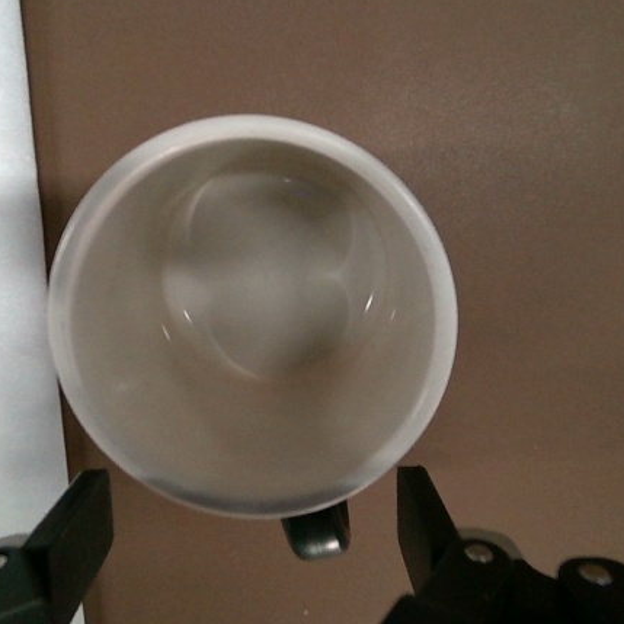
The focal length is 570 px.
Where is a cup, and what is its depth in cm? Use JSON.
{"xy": [253, 296], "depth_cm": 21.1}
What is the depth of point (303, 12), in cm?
19.5
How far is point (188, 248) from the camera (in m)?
0.210
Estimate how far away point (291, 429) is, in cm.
17.2
